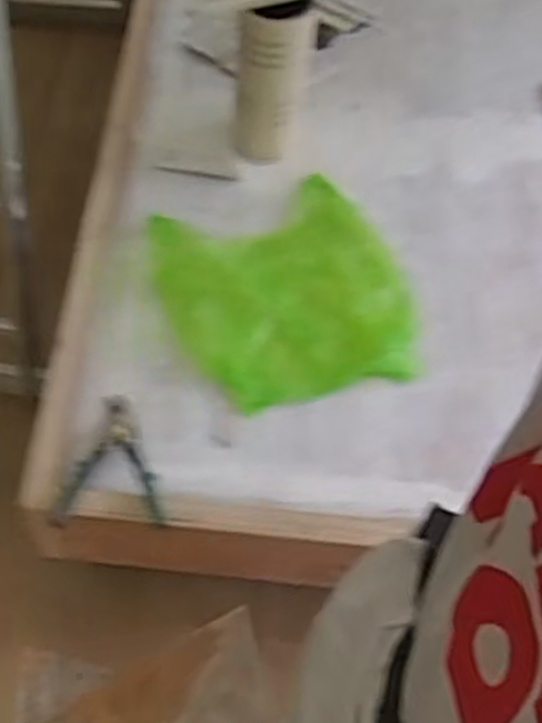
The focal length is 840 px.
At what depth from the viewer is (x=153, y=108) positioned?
5.241ft

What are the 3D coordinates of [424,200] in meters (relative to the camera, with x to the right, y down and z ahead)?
(0.277, -0.293, 1.536)

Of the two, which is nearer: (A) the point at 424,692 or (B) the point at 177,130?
(A) the point at 424,692

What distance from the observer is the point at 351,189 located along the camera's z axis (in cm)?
151.0

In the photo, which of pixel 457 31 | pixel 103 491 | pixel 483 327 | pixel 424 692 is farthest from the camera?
pixel 457 31

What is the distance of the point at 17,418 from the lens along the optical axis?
1543mm

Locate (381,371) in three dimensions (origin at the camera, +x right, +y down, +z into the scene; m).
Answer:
(0.166, 0.013, 1.309)

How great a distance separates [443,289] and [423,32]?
74.1 cm

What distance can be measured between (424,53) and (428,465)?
999 millimetres

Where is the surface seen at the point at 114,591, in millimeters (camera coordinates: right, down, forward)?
(-269, 390, 1466)

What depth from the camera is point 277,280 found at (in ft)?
4.489

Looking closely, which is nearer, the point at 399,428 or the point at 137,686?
the point at 137,686

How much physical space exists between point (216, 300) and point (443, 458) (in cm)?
40.9

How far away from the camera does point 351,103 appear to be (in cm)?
165.7

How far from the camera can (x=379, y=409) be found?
126.7 cm

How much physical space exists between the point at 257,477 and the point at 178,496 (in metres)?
0.120

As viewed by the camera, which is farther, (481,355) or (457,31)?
(457,31)

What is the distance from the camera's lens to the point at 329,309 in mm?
1364

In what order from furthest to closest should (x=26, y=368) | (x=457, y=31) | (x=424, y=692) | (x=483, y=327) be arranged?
1. (x=457, y=31)
2. (x=26, y=368)
3. (x=483, y=327)
4. (x=424, y=692)

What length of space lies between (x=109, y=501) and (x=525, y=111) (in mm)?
1165

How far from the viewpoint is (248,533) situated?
3.689 ft

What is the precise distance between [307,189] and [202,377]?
1.409 ft

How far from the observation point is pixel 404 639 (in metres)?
0.505
